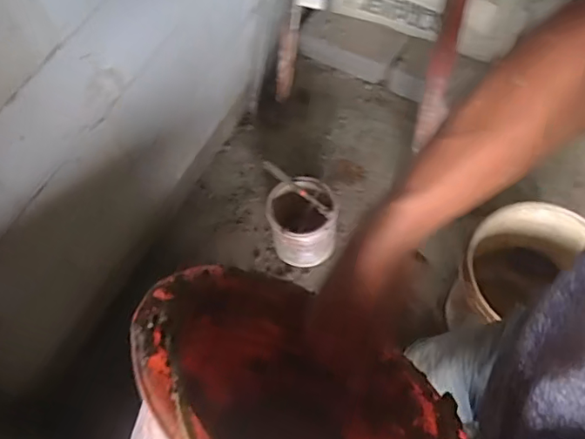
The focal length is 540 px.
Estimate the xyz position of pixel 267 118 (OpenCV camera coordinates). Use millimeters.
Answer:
(-79, -323, 1731)

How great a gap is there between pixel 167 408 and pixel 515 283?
127.8 cm

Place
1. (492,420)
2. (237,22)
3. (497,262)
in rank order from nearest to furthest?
(492,420) → (497,262) → (237,22)

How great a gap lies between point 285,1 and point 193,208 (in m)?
0.666

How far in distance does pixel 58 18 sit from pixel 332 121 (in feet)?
3.104

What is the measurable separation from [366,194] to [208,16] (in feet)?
2.232

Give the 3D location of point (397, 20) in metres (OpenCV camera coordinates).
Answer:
(0.335, -0.636, 1.729)

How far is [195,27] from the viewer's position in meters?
1.500

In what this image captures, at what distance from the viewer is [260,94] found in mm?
1711

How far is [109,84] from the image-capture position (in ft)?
3.829

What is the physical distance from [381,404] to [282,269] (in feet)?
3.380

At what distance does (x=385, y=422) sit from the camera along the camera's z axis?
0.499 m

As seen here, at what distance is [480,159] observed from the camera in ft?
1.264

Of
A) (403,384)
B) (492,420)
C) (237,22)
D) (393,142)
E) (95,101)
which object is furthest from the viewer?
(393,142)

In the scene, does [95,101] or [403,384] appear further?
[95,101]

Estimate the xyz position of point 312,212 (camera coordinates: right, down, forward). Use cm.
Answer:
(5.3, -1.9, 140.1)

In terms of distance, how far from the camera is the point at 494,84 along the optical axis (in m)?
0.361

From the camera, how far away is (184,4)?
1438 mm

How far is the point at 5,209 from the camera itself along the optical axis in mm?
1046

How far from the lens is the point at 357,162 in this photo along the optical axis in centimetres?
168.3

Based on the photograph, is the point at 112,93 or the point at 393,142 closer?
the point at 112,93

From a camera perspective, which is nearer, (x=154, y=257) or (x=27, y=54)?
(x=27, y=54)

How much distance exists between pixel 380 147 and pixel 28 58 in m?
1.063
